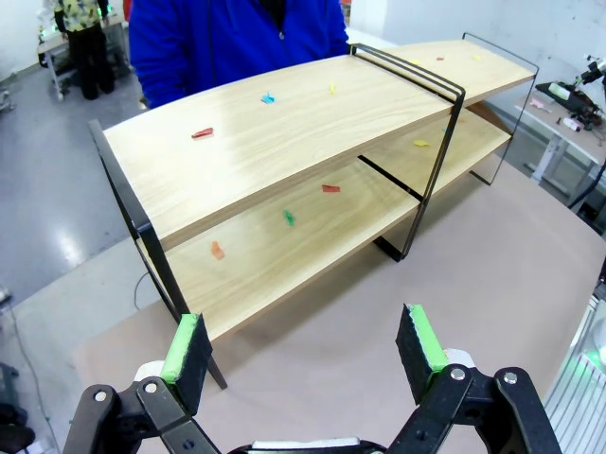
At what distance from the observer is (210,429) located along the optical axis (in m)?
0.432

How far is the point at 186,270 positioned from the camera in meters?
0.431

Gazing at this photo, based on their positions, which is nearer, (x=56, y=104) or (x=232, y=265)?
(x=232, y=265)

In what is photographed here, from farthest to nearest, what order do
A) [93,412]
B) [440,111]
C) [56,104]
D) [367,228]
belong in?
[56,104], [367,228], [440,111], [93,412]

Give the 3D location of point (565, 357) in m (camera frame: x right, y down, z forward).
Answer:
(0.520, 0.248, 0.504)

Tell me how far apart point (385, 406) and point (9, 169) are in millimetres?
3260

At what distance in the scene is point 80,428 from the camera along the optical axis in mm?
68

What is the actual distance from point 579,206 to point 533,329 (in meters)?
1.683

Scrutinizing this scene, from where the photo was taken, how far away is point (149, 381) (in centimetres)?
8.8

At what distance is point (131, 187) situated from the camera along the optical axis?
0.800ft

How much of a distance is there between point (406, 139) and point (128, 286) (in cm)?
145.7

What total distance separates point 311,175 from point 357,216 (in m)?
0.227

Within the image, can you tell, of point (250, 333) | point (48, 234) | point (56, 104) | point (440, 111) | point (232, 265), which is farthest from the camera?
point (56, 104)

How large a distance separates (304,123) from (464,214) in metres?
0.567

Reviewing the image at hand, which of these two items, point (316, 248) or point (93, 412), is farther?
point (316, 248)

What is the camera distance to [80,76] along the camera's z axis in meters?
2.734

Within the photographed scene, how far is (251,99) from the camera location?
0.370 meters

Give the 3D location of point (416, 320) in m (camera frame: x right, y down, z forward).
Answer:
(0.043, 0.033, 0.122)

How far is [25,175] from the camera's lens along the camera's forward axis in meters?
2.125

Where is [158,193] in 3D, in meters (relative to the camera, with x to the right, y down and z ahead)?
(-0.118, -0.032, 0.263)

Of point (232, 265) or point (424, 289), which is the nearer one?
point (232, 265)

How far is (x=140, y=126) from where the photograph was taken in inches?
13.08

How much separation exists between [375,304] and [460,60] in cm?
48.5
